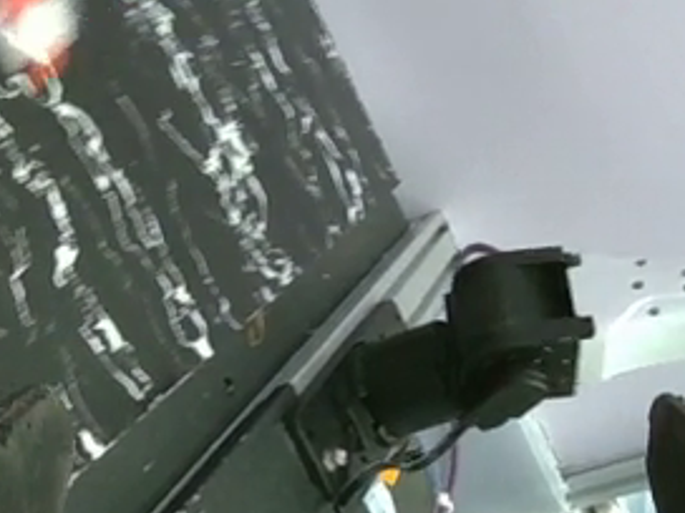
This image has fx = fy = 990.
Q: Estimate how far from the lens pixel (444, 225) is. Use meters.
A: 0.884
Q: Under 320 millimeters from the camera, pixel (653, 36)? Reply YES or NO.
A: NO
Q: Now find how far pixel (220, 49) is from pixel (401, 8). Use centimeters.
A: 24.7
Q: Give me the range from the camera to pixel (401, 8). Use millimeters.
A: 836
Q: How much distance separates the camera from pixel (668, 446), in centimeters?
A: 13.3
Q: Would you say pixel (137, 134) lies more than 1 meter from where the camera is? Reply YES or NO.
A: NO
